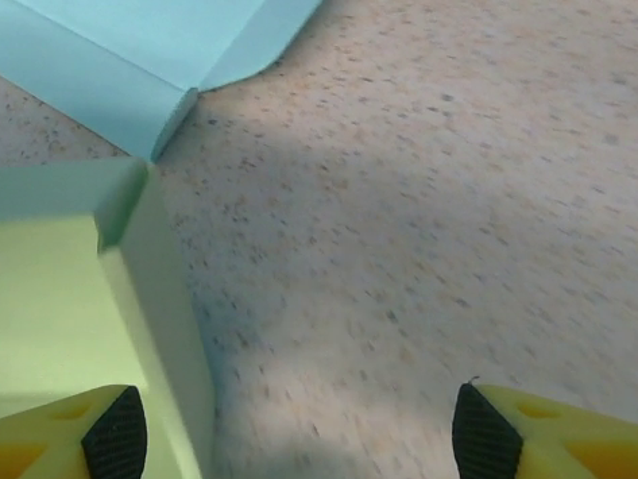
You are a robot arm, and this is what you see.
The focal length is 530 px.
Judging by eye, the point at (x=480, y=373) is 20 cm from the camera.
Judging by eye, the point at (x=436, y=248) is 22 cm from the camera.
Judging by eye, the point at (x=308, y=111) is 25 cm from the camera.
Judging by eye, the point at (x=432, y=70) is 25 cm from the camera.
Judging by eye, the point at (x=232, y=402) is 20 cm from the camera.
Judging by eye, the point at (x=459, y=242) is 22 cm from the camera.
Judging by eye, the point at (x=352, y=393) is 20 cm from the camera.
The point at (x=459, y=242) and the point at (x=232, y=402) sit about 11 cm from each other.
